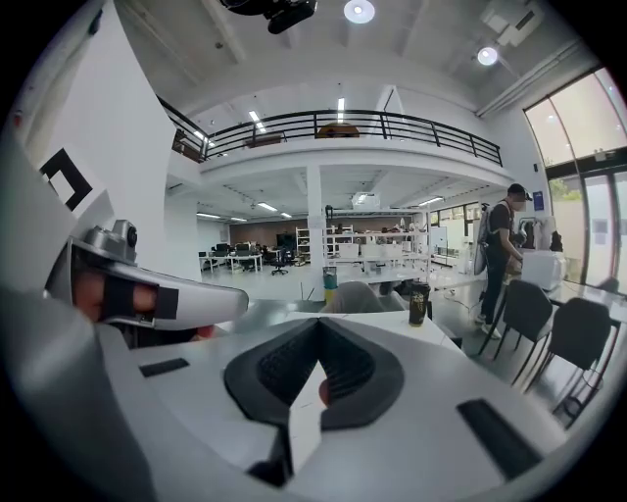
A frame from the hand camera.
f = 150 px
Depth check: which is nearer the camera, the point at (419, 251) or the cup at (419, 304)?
cup at (419, 304)
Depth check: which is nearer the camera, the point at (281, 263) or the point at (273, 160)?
point at (273, 160)
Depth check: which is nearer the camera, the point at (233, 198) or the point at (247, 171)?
point at (247, 171)
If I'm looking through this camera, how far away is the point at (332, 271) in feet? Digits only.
7.7
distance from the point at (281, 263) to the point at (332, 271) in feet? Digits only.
12.8
